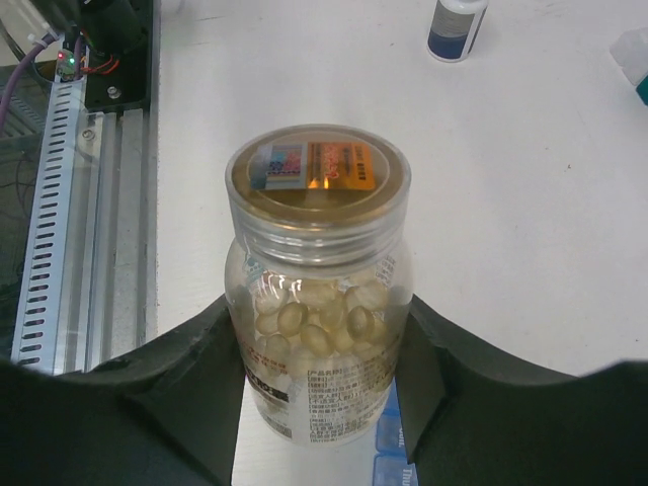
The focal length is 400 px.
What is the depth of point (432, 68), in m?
0.441
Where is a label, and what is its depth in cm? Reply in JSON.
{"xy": [314, 164], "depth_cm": 8.6}
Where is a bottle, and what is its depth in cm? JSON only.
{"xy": [458, 19], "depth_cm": 39.5}
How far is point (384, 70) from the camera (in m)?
0.442
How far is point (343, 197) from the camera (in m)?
0.079
